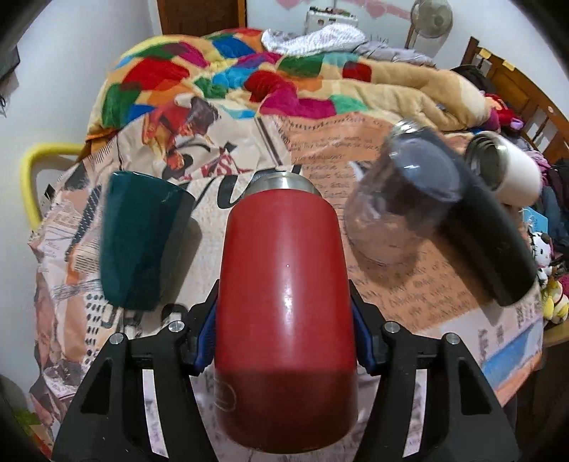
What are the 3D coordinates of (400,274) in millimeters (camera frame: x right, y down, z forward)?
(94, 37, 159)

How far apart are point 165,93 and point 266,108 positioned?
0.22 meters

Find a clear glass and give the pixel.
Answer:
[398,210]

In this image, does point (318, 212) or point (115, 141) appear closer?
point (318, 212)

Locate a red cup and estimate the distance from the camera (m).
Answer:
(285, 313), 0.070 m

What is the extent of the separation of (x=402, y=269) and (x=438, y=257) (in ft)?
0.15

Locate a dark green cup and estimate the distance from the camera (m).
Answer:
(139, 238), 0.112 m

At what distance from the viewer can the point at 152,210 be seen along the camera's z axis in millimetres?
115

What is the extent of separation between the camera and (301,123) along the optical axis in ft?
1.16

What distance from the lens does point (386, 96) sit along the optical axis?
1.377ft

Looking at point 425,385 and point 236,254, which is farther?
point 425,385

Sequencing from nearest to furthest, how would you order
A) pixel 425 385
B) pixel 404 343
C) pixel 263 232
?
pixel 404 343
pixel 263 232
pixel 425 385

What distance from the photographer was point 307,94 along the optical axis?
1.399ft

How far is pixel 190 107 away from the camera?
11.41 inches

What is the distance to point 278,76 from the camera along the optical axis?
1.383 ft

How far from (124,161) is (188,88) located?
0.697 ft

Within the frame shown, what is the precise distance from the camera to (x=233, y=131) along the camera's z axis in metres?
0.32

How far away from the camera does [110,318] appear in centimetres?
13.9

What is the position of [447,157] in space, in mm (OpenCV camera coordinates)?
(108, -47, 110)
